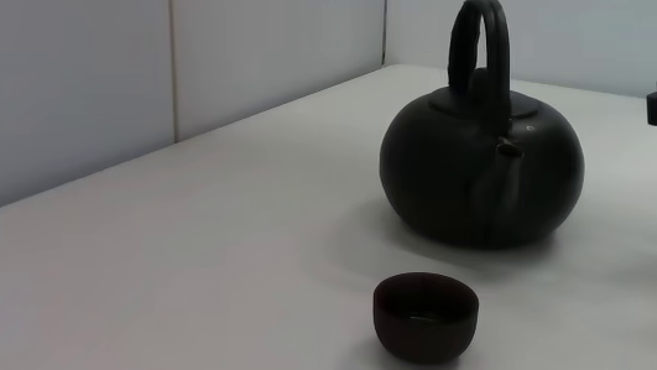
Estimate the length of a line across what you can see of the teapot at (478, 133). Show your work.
Real span: about 11.4 cm
Edges: (385, 189), (536, 100)
Span in the image = sqrt((536 - 385)^2 + (189 - 100)^2) = 175 px
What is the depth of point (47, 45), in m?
0.541
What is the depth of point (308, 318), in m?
0.398
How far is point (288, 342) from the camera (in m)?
0.378
